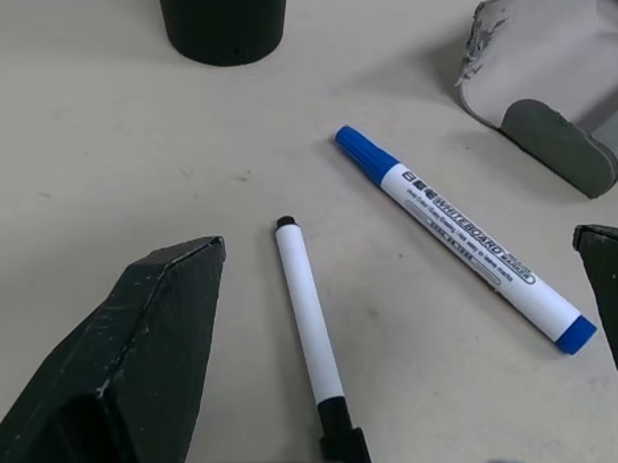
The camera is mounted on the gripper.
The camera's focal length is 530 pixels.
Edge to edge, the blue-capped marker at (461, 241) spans 0.5 inches.
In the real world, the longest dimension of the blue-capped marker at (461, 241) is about 4.4 inches.
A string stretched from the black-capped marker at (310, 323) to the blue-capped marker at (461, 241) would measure 2.3 inches.
